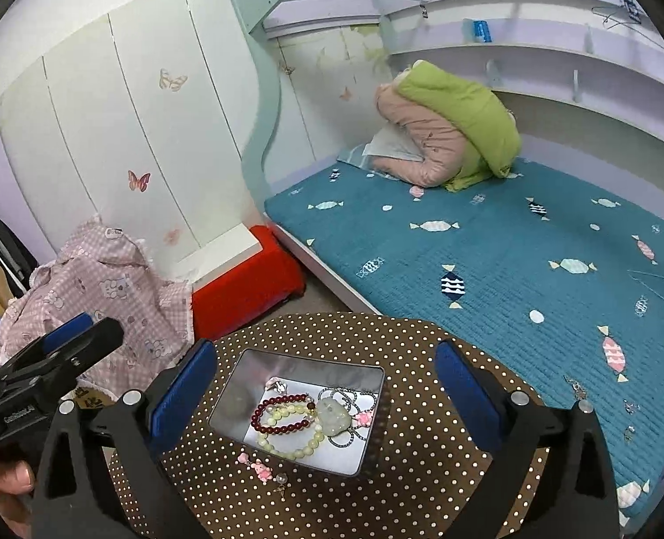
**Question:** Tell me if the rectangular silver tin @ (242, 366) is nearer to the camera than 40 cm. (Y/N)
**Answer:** Y

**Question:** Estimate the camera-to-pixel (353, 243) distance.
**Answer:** 94 cm

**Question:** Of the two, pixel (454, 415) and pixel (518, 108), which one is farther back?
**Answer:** pixel (518, 108)

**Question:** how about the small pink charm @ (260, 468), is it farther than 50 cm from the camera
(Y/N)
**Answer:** N

